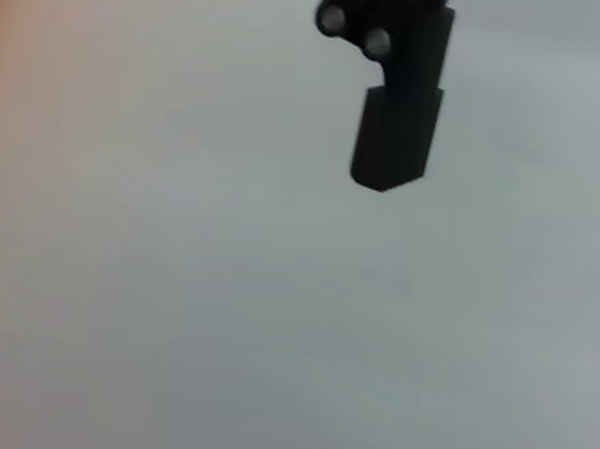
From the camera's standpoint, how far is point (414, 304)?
0.939 ft

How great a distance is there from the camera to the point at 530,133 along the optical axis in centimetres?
31.7

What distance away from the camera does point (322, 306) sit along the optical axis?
0.286 m

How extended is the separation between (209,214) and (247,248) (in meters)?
0.015

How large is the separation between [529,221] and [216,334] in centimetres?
9.1

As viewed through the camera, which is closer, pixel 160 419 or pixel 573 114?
pixel 160 419

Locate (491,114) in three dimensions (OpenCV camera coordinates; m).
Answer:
(0.056, -0.032, 0.321)

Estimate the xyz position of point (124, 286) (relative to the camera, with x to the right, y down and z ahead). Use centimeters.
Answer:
(-4.6, 1.6, 28.8)

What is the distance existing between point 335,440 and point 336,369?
0.019m

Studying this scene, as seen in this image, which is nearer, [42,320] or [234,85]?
[42,320]

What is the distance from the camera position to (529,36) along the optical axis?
33.7 cm

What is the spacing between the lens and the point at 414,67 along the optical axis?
0.624 ft

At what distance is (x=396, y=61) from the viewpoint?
19.0 centimetres

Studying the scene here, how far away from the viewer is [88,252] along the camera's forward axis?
0.963 feet

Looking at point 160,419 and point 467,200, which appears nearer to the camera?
point 160,419

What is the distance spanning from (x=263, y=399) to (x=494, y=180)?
0.092m

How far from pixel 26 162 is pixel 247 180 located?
2.48 inches

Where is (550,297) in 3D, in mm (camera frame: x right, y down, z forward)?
(66, 19, 288)

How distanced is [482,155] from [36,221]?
0.414 feet

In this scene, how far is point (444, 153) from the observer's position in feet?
1.026

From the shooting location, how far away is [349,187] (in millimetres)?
306
